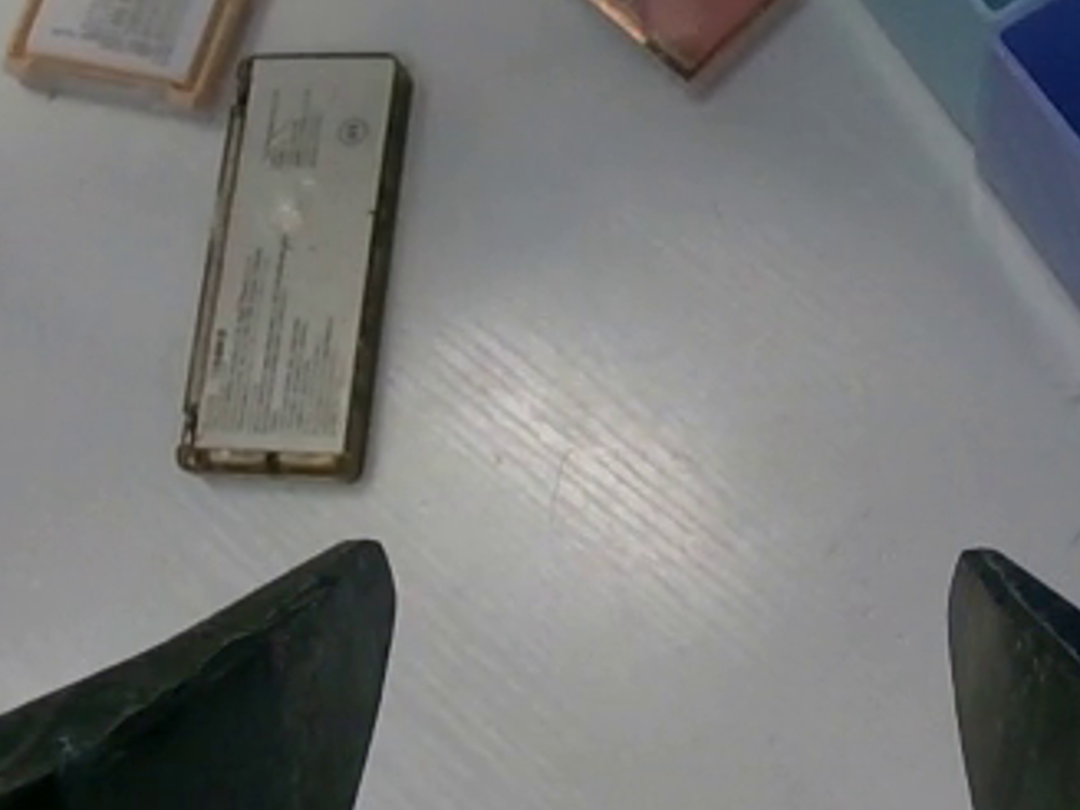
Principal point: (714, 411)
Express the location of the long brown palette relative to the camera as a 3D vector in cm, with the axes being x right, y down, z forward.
-12.0, -4.3, 37.3
